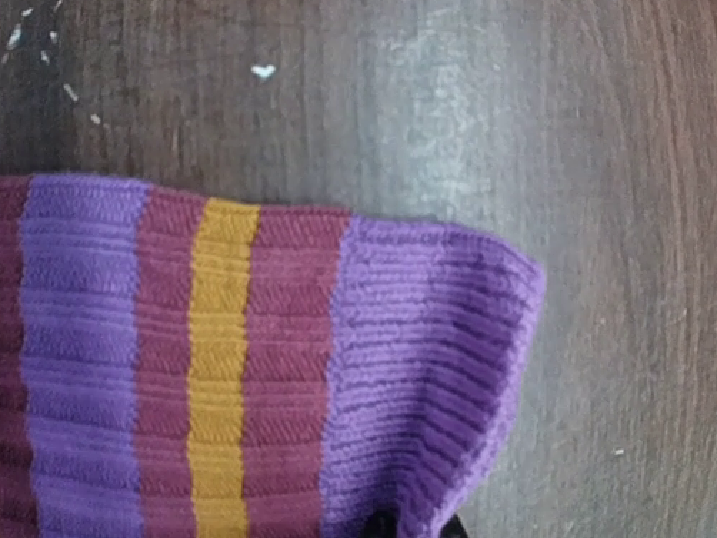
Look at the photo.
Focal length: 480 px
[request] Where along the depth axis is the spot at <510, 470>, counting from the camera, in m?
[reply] 0.101
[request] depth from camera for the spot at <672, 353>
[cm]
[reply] 11.0
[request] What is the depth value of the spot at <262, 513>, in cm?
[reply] 8.3
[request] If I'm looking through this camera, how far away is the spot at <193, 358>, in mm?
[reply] 78
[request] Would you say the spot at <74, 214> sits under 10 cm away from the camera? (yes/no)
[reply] yes
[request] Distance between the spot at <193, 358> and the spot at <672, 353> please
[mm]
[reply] 118
